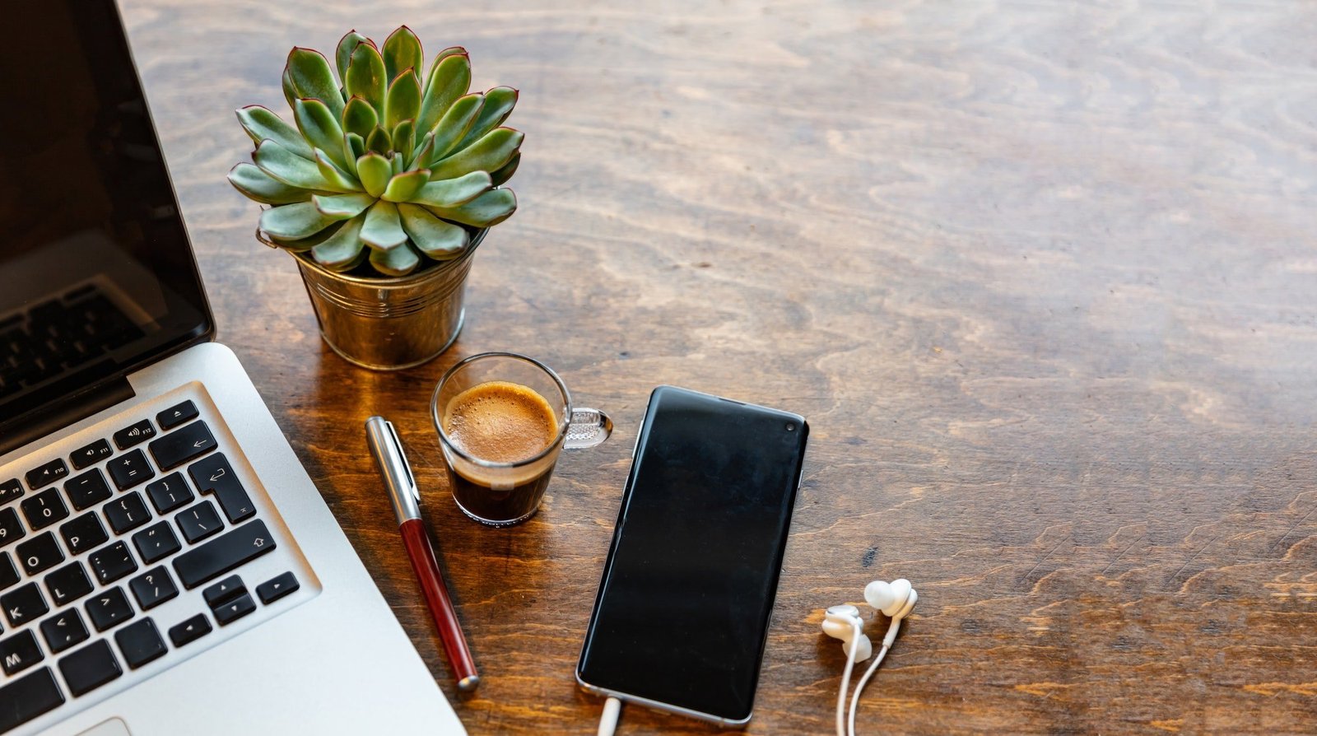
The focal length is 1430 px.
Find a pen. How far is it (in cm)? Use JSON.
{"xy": [419, 545], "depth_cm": 63.4}
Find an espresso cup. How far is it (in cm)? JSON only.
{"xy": [507, 433], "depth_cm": 64.1}
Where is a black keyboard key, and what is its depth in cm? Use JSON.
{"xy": [223, 553], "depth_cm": 59.9}
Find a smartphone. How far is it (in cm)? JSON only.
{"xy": [695, 557], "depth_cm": 64.5}
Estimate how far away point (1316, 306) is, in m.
0.754
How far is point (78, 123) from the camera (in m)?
0.555
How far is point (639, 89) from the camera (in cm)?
80.4
